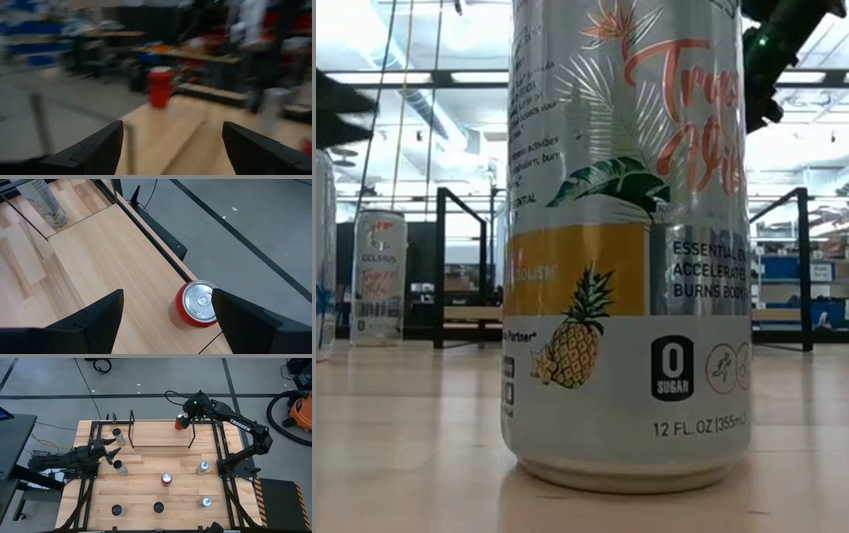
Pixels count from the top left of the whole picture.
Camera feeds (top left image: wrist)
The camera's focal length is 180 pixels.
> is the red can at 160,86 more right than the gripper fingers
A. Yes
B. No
B
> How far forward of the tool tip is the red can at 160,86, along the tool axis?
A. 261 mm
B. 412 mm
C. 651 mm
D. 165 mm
B
